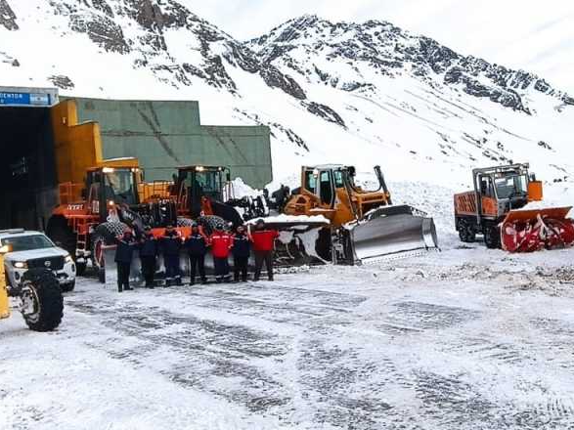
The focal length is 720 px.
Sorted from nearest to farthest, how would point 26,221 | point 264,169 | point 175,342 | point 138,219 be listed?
1. point 175,342
2. point 138,219
3. point 26,221
4. point 264,169

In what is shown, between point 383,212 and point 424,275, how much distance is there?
9.96 ft

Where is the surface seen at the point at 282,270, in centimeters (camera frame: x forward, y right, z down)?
(1589, -10, 121)

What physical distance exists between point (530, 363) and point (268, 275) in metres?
8.46

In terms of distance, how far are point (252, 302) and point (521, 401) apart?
245 inches

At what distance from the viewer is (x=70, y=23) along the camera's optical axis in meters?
66.4

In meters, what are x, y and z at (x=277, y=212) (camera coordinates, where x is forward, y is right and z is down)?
(21.45, -0.28, -0.07)

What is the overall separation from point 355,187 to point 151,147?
52.9ft

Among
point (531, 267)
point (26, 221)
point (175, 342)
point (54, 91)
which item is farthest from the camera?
point (26, 221)

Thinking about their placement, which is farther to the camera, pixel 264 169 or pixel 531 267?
pixel 264 169

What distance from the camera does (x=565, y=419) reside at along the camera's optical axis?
15.8ft

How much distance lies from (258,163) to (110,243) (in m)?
21.6

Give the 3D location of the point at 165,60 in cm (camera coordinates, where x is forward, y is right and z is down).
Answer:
(6783, -1122, -1439)

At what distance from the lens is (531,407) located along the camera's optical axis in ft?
16.8

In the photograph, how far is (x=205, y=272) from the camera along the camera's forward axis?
14.9 meters

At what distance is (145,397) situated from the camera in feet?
19.6

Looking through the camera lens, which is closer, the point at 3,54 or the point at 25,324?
the point at 25,324

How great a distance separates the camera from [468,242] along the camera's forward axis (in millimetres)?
20638

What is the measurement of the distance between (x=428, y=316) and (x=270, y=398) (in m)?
3.68

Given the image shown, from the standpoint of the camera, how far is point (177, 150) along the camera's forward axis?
3278cm

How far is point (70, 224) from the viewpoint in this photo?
17361 mm

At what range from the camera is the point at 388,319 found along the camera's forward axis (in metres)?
8.85
